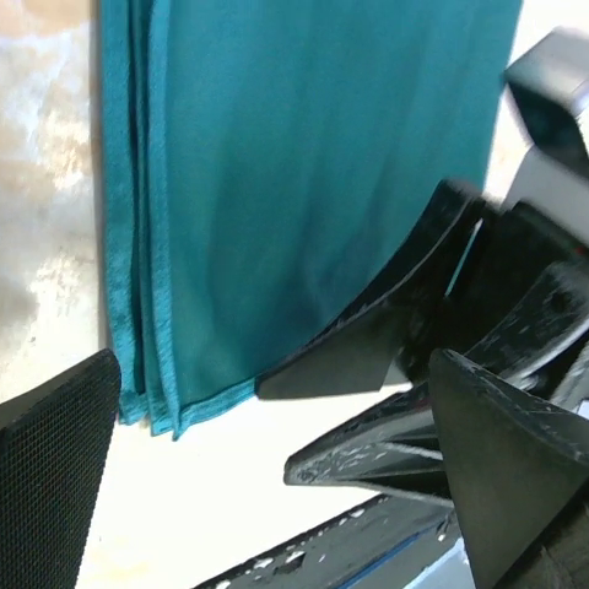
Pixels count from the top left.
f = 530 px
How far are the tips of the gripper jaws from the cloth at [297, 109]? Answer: Straight-line range from the fingertips to the cloth: 4 inches.
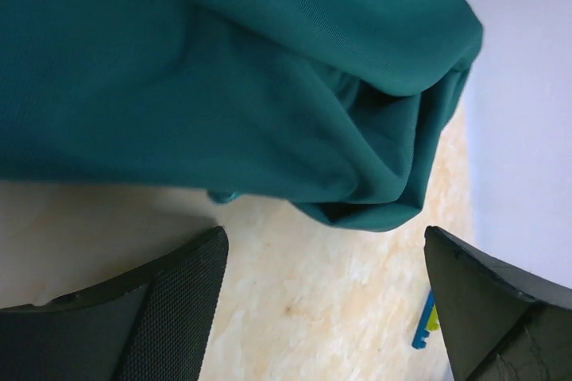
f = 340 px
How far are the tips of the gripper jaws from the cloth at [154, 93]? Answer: Straight-line range from the fingertips to the cloth: 3 inches.
